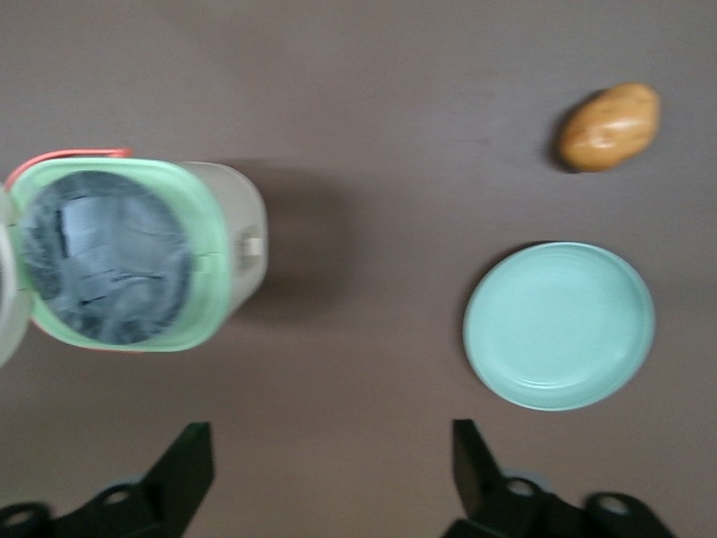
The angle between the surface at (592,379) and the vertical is 69°.
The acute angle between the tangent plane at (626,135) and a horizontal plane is 11°.
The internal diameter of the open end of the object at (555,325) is 19 centimeters.
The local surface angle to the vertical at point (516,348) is 88°.
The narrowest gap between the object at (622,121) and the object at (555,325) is 8 centimeters.
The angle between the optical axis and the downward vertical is 14°.
